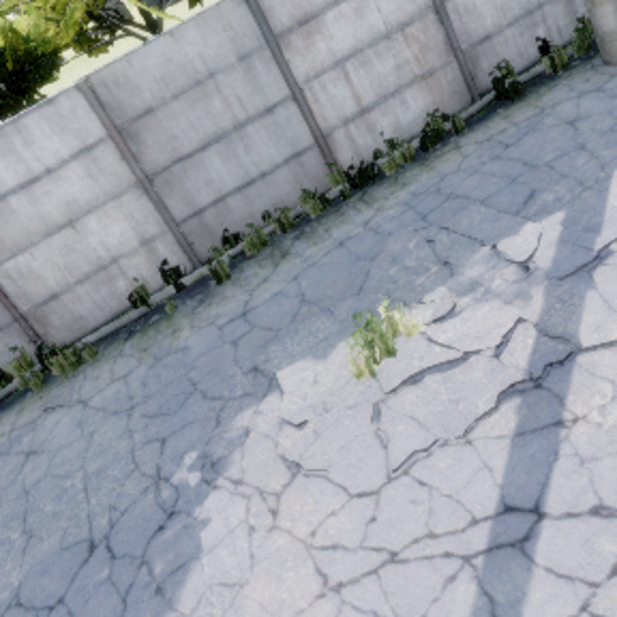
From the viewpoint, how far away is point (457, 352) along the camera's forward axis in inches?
280

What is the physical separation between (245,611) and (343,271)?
4.73m

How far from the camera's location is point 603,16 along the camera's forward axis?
33.7 ft

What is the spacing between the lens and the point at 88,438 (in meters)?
9.24

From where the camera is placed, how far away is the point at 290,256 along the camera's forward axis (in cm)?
1070

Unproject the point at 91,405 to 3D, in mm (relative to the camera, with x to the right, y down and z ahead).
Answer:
(-3061, 1299, 9869)

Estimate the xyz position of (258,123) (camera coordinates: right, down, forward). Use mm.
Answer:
(-839, -3107, 11018)

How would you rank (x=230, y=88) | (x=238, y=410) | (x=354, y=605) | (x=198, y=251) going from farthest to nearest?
1. (x=198, y=251)
2. (x=230, y=88)
3. (x=238, y=410)
4. (x=354, y=605)

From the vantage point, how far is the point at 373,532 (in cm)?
609

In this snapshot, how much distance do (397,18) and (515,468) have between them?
8.01m

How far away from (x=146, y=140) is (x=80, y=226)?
1.75m

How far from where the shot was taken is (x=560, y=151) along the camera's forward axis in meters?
9.47

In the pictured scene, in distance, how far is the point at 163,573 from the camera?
6.83 m

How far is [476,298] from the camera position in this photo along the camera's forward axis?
25.7ft

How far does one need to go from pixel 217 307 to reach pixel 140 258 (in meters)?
1.92

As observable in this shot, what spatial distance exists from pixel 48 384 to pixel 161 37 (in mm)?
5649

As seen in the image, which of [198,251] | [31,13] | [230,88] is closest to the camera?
[230,88]

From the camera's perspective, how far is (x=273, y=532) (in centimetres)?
659

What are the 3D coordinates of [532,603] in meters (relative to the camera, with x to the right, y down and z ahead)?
(1.51, 1.94, 5.07)

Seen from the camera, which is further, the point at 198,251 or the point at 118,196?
the point at 198,251

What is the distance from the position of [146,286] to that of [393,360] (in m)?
5.57

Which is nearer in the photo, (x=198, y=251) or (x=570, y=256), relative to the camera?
(x=570, y=256)
